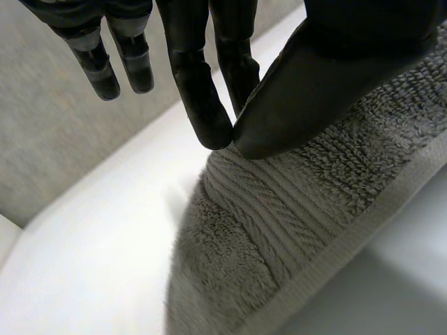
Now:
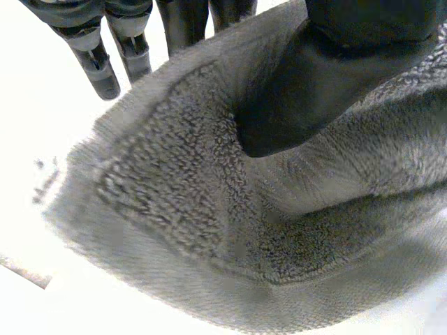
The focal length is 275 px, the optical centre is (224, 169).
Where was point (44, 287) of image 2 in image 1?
[23, 228]
